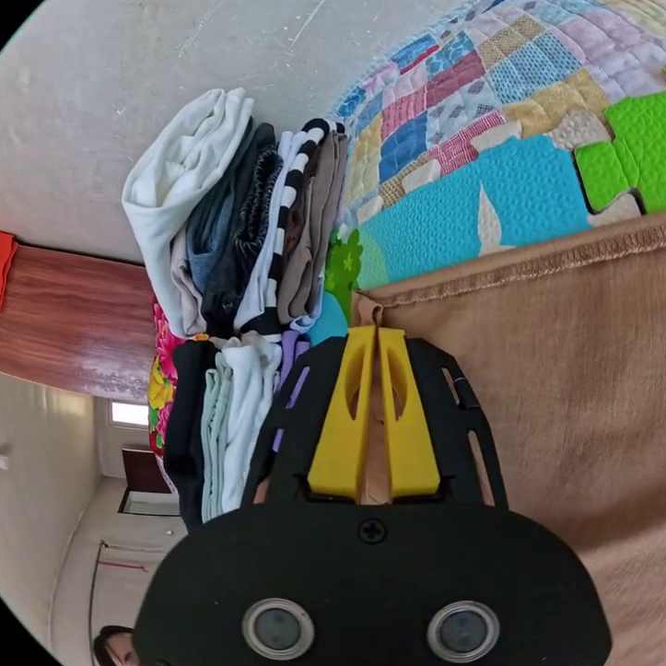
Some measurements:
Measured point to point, the surface at (433, 157) and the surface at (317, 223) are 21.1 centimetres apart.
The straight-line distance between the surface at (407, 272) and the surface at (259, 268) is 23.1 centimetres.
The surface at (317, 223) is farther from the camera than the surface at (407, 272) by 16.0 centimetres.
The surface at (259, 268) is at a depth of 37.2 centimetres.
The image puts the surface at (433, 157) at a depth of 22.2 centimetres.
Measured from the camera, the surface at (462, 113) is 19.2 centimetres away.
From the viewpoint of this photo, the surface at (585, 190) is 9.1 centimetres away.
The camera is separated from the surface at (440, 146) by 21.5 centimetres.
